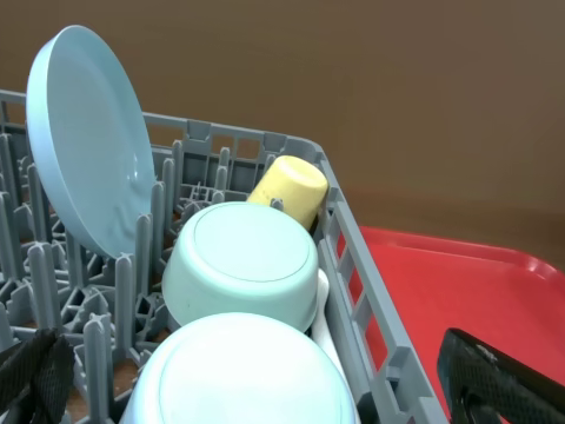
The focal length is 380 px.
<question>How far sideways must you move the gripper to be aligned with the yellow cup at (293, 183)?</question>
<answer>To line the gripper up with the yellow cup at (293, 183), it needs to move 3.3 cm right.</answer>
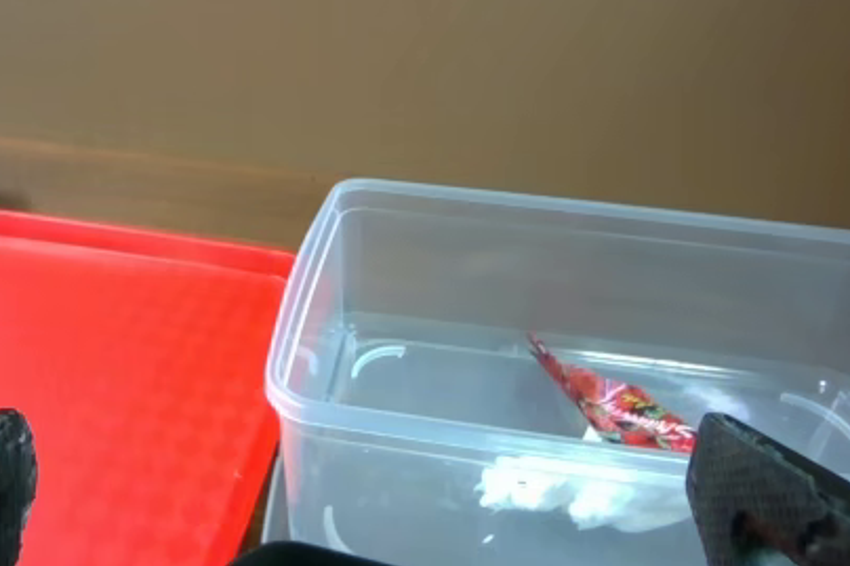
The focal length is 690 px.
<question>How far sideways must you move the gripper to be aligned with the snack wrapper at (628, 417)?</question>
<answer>To line the gripper up with the snack wrapper at (628, 417), it needs to move 12.0 cm right.</answer>
